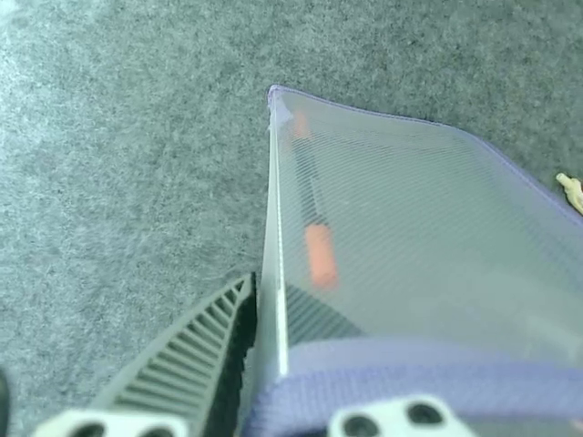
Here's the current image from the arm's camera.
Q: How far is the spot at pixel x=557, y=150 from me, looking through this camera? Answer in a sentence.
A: Looking through the camera, the spot at pixel x=557, y=150 is about 248 mm away.
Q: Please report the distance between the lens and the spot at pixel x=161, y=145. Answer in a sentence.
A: Along the camera's viewing axis, the spot at pixel x=161, y=145 is 226 mm out.
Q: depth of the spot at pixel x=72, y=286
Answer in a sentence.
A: In camera coordinates, the spot at pixel x=72, y=286 has a depth of 242 mm.
